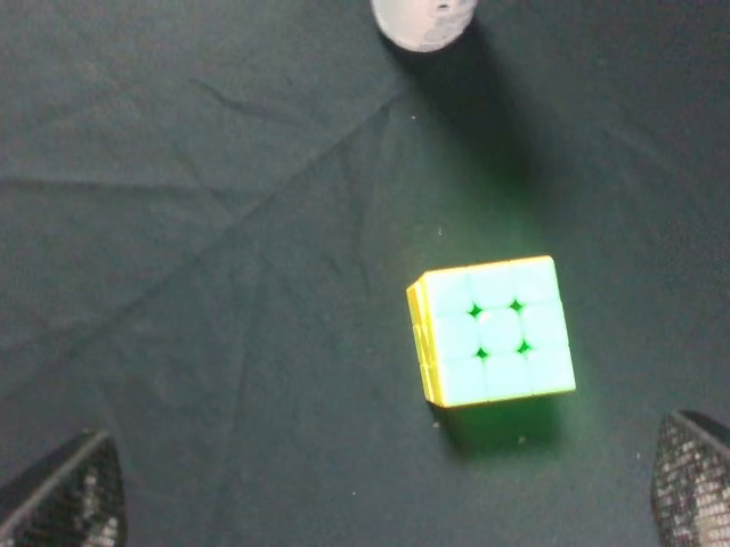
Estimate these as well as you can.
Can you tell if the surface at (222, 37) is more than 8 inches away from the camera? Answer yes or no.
yes
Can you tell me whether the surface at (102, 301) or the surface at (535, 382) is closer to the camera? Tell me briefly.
Should be the surface at (535, 382).
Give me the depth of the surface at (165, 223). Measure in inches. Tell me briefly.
13.5 inches, roughly.
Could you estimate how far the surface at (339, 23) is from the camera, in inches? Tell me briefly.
Estimated at 14.4 inches.
